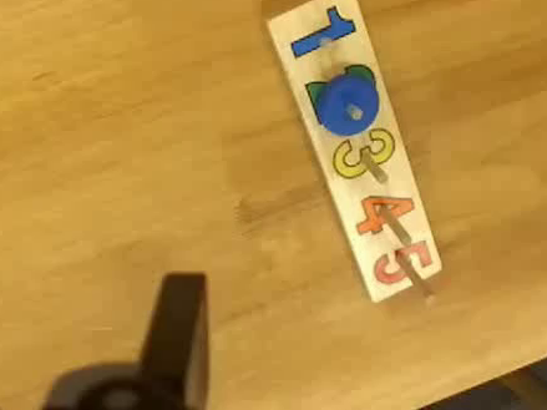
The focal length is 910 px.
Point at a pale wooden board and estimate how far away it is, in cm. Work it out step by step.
Pixel: (322, 65)
Edge pixels: (317, 159), (400, 129)
Size in pixels = √((400 - 317)² + (159 - 129)²) = 88 px
Physical size ≈ 5.5 cm
Distance = focal length × physical size / size in pixels = 910 × 5.5 / 88 = 56.9 cm
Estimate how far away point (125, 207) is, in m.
0.545
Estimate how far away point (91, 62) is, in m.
0.502
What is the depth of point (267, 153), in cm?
55.6
